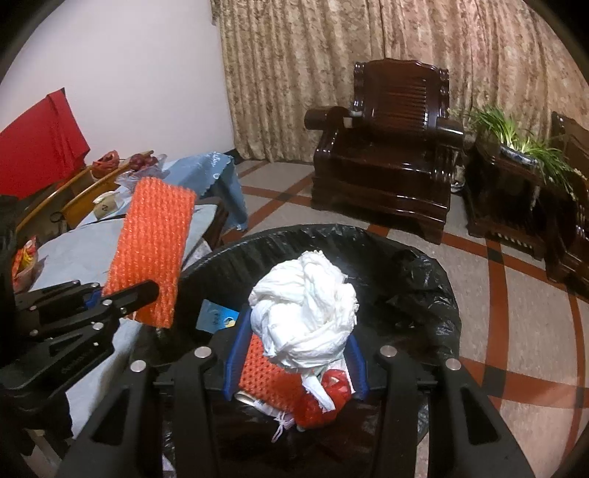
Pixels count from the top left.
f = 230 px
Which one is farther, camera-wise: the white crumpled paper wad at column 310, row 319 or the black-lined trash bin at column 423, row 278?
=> the black-lined trash bin
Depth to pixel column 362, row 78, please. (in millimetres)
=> 1221 mm
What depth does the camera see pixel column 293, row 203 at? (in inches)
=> 59.2 in
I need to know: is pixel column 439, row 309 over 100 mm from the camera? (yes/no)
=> yes
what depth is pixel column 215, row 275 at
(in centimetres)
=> 31.1 cm
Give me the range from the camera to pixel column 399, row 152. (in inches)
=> 46.4 in
